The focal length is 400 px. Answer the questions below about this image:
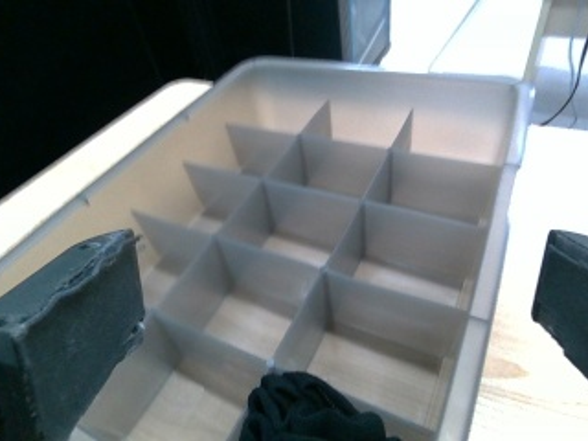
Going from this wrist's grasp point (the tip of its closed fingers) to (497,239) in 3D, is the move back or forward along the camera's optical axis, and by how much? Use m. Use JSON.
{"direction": "forward", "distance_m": 0.062}

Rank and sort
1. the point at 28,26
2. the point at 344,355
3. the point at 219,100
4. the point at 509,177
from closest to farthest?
1. the point at 509,177
2. the point at 344,355
3. the point at 219,100
4. the point at 28,26

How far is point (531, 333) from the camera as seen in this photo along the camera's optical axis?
21.9 centimetres

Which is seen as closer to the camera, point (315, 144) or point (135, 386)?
point (135, 386)

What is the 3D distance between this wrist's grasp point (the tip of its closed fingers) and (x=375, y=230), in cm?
15.0

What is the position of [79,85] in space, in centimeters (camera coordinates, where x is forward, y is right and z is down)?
(103.2, -54.9, -34.7)

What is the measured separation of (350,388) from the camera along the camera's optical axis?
8.43 inches

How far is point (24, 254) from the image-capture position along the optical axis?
0.22 meters

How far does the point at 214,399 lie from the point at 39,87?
0.99 m

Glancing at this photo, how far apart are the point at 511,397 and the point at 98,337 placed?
8.01 inches

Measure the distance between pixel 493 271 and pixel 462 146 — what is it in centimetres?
16.6

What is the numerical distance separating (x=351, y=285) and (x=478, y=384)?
0.09 meters

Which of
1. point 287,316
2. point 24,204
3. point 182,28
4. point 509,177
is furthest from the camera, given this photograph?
point 182,28

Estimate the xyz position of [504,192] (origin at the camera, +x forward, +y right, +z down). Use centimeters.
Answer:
(19.5, 10.5, -1.4)

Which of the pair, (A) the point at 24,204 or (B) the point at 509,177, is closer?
(B) the point at 509,177

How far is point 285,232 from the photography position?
30.4 centimetres

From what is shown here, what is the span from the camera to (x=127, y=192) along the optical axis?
27.0cm

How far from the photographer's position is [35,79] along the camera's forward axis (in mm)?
925

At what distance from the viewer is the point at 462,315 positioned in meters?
0.19

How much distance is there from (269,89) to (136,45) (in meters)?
1.01

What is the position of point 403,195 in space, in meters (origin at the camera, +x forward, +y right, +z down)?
(0.295, 0.081, -0.018)

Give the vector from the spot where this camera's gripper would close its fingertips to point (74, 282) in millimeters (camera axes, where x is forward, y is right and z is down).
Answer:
(-44, -49, 2)

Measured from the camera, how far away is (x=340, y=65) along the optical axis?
328 mm

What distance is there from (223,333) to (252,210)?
0.08m

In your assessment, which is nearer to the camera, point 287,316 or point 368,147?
point 287,316

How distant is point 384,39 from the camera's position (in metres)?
1.96

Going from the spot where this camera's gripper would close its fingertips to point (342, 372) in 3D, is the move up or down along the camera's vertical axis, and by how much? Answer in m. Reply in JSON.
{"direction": "down", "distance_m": 0.076}
